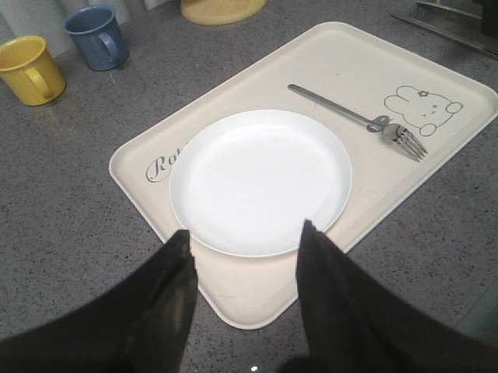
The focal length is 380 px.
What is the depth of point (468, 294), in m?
0.304
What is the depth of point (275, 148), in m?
0.422
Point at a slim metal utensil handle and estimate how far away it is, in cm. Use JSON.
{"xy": [292, 87], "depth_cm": 48.6}
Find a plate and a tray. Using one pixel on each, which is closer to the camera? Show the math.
Plate: pixel (261, 171), depth ≈ 40.6 cm
Tray: pixel (336, 60), depth ≈ 50.9 cm
Depths: 40.6 < 50.9
Answer: plate
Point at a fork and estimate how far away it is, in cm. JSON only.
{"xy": [394, 132], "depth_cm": 41.0}
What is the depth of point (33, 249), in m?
0.389
